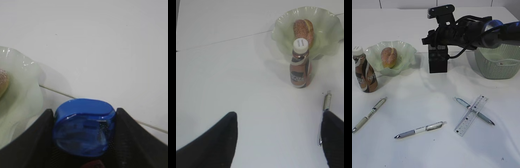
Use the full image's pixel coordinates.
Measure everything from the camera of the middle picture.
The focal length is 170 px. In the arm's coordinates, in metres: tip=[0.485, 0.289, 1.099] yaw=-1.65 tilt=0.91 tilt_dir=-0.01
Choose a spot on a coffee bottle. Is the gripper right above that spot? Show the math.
Coffee bottle: pixel (301, 66)
Going straight down, the gripper lands at: (290, 164)
Offset right in the image ≈ 0.035 m
Offset up in the image ≈ 0.196 m
Image right, in the arm's axes = (cos(yaw), sin(yaw)) = (cos(-1.65), sin(-1.65)) = (-0.079, -0.997)
Image up, in the arm's axes = (-sin(yaw), cos(yaw)) = (0.997, -0.079)
Move = offset right × image right + offset up × image up = 0.035 × (-0.079, -0.997) + 0.196 × (0.997, -0.079) = (0.193, -0.050) m
Target = tip + move = (0.485, 0.289) + (0.193, -0.050) = (0.678, 0.239) m
Distance to move = √(0.193² + (-0.050)²) = 0.199 m
Lined up (within 0.02 m)? 0.199 ≥ 0.02, so no
